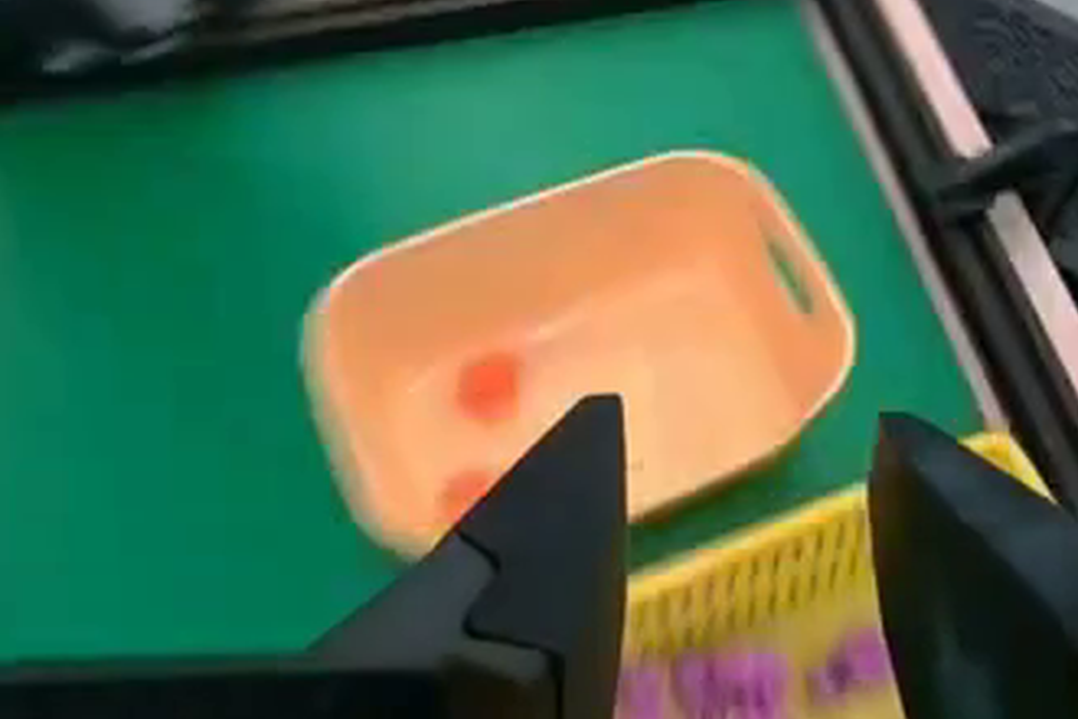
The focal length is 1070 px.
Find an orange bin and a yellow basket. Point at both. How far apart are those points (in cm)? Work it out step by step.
Orange bin: at (638, 289), depth ≈ 39.0 cm
Yellow basket: at (779, 586), depth ≈ 31.9 cm
Offset in the image plane ≈ 9.8 cm
Depth offset = 39.0 − 31.9 = 7.1 cm
Straight-line distance = √(offset in the image plane² + depth offset²) = √(9.8² + 7.1²) = 12.1 cm
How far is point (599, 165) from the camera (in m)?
0.435
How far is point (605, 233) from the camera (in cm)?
36.7
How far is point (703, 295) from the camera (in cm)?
39.9
